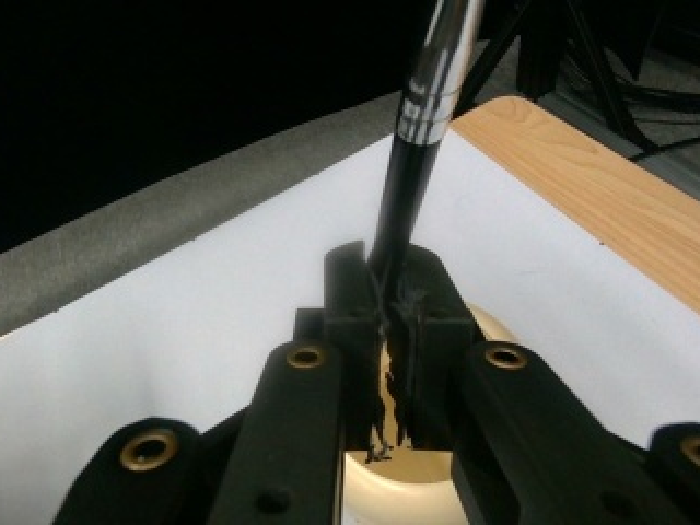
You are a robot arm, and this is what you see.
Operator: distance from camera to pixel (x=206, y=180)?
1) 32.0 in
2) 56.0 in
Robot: 2
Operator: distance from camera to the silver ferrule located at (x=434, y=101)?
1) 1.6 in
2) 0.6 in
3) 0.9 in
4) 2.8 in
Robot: 4
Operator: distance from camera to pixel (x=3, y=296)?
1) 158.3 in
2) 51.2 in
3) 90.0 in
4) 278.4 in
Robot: 2
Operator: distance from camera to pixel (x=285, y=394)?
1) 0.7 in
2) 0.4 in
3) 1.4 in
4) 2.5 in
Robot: 4
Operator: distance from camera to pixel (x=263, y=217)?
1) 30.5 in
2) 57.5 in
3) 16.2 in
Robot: 3
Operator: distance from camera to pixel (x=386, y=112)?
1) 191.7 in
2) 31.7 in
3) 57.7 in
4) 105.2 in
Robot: 3
